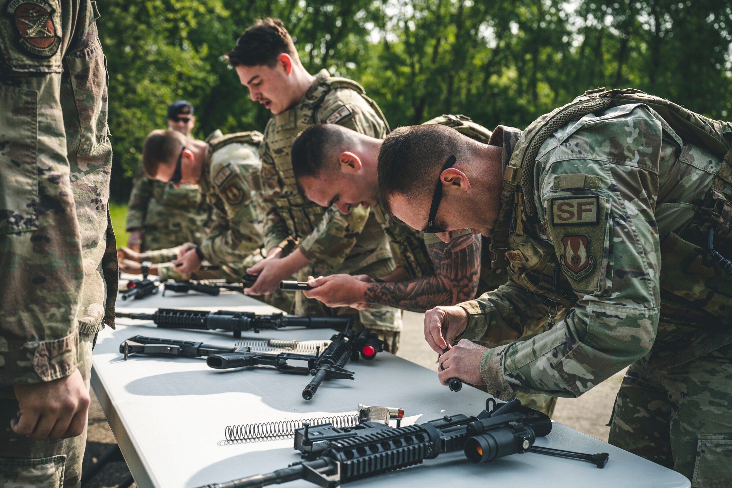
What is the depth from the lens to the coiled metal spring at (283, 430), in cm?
159.2
